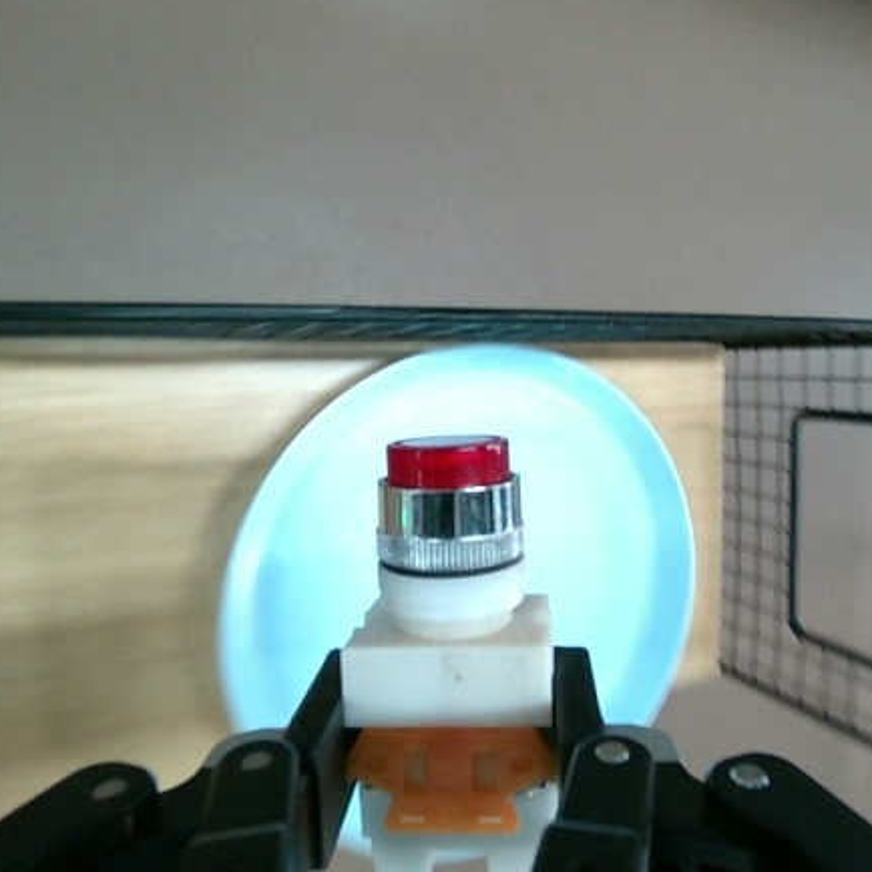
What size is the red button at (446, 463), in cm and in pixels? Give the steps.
True size: about 2.3 cm
Edges: (388, 463), (509, 463)
Size in the image = 509 - 388 = 121 px
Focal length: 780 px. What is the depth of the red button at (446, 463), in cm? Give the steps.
Distance from the camera = focal length * true size / size in the image = 780 * 2.3 / 121 = 14.8 cm
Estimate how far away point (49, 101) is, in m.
0.368
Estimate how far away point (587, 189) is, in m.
0.492
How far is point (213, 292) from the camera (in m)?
0.403
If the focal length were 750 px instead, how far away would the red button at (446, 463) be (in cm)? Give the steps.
Distance from the camera = focal length * true size / size in the image = 750 * 2.3 / 121 = 14.3 cm
